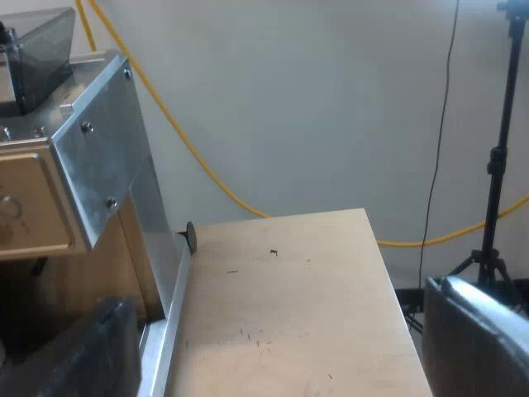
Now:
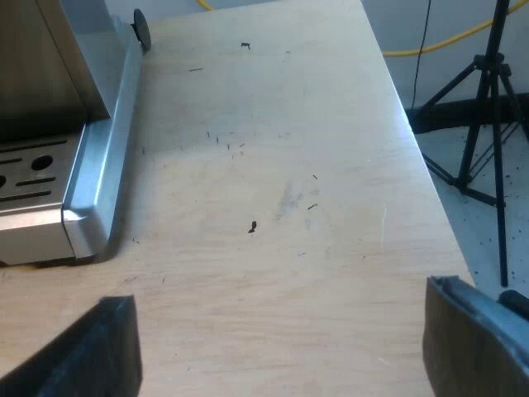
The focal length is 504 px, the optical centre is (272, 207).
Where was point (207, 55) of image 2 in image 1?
[241, 259]
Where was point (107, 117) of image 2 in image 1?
[163, 318]
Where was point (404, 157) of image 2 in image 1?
[405, 363]
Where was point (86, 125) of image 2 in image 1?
[146, 325]
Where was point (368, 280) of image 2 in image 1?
out of view
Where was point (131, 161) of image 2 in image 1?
[176, 353]
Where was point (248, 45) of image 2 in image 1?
[276, 252]
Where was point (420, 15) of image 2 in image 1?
[421, 213]
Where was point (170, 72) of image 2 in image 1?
[211, 273]
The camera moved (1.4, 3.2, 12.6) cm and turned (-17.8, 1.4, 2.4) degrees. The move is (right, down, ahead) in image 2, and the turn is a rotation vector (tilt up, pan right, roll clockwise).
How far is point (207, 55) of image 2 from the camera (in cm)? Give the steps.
In image 1: (241, 259)
Lens distortion: small
Corrected for the turn = (241, 259) rotated by (17.8, -1.4, -2.4) degrees = (227, 102)
Disparity in y = 102 − 55 = 47 px
Pixels from centre = 102 − 207 = -105 px
Depth = (focal length × move down − pixels from centre × move ahead) ÷ disparity = (504 × 3.2 − (-105) × 12.6) ÷ 47 = (1612.8 − (-1323)) ÷ 47 = 2935.8 ÷ 47 = 62.5 cm
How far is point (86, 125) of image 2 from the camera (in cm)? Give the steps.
In image 1: (146, 325)
Lens distortion: small
Corrected for the turn = (146, 325) rotated by (17.8, -1.4, -2.4) degrees = (138, 172)
Disparity in x = 138 − 86 = 52 px
Pixels from centre = 138 − 272 = -134 px
Depth = (focal length × move right − pixels from centre × move ahead) ÷ disparity = (504 × 1.4 − (-134) × 12.6) ÷ 52 = (705.6 − (-1688.4)) ÷ 52 = 2394 ÷ 52 = 46.0 cm
